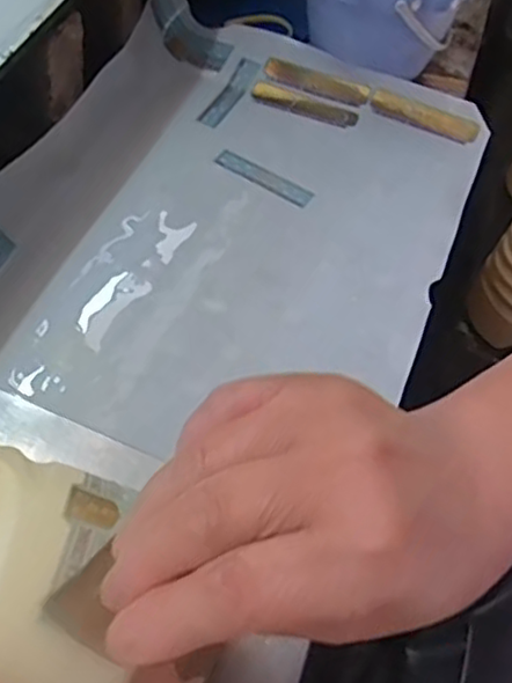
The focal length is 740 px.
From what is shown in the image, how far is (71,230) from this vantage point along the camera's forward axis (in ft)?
1.753

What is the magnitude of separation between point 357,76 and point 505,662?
0.490 meters

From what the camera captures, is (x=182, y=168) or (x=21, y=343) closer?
(x=21, y=343)

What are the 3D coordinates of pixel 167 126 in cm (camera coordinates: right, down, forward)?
(-7.2, -17.4, 58.8)

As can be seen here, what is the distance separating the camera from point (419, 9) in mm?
538

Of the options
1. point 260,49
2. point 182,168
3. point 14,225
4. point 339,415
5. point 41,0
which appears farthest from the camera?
point 260,49

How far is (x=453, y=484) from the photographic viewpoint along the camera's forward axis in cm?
23.7

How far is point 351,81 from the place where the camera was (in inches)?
24.41

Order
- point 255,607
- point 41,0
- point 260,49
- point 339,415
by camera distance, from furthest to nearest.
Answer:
point 260,49, point 41,0, point 339,415, point 255,607

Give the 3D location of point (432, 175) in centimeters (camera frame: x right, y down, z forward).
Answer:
(14.1, -13.3, 58.4)

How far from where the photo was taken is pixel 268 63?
62.4 centimetres

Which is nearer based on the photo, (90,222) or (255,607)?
(255,607)

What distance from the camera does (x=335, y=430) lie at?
0.714 ft

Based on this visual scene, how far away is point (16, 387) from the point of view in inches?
18.11

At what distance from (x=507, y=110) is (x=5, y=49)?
98.9 centimetres

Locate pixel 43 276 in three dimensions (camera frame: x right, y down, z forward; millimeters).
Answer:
(-150, -47, 520)

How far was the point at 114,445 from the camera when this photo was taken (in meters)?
0.441

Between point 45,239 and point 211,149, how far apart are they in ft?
0.498

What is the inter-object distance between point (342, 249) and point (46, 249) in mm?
212

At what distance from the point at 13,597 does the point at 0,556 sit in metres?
0.015

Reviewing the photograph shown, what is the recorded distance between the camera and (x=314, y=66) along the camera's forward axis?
0.623 meters

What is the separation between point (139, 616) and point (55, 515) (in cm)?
7.4

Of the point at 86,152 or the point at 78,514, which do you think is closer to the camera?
the point at 78,514
